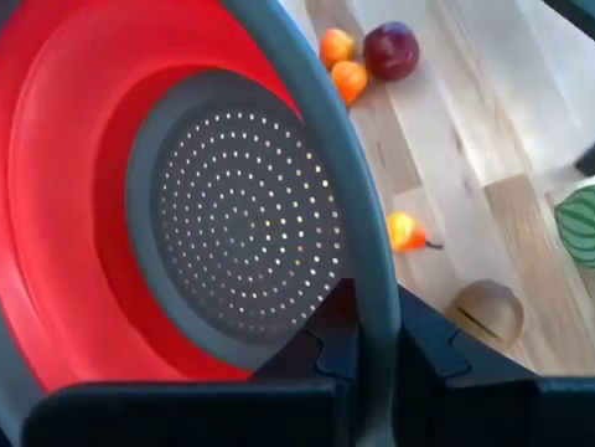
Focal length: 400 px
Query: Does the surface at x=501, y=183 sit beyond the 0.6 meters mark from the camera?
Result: no
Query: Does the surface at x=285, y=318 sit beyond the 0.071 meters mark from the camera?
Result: yes
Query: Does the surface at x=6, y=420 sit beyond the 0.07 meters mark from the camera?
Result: yes
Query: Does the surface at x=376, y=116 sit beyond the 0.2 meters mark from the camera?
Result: yes
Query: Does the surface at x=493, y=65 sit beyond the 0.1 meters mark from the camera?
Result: yes
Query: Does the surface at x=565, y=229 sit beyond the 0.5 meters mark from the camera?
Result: no
